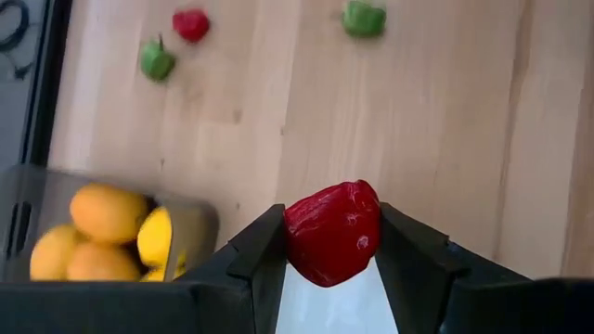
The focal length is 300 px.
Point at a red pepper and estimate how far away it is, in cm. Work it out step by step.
Pixel: (332, 219)
Edge pixels: (287, 257), (379, 213)
Size in the image = sqrt((379 - 287)^2 + (257 - 213)^2) = 102 px
Physical size: about 3.3 cm
Depth = focal length * physical size / size in the image = 300 * 3.3 / 102 = 9.7 cm
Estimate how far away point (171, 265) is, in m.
0.236
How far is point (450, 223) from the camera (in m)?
0.249
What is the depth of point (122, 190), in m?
0.285
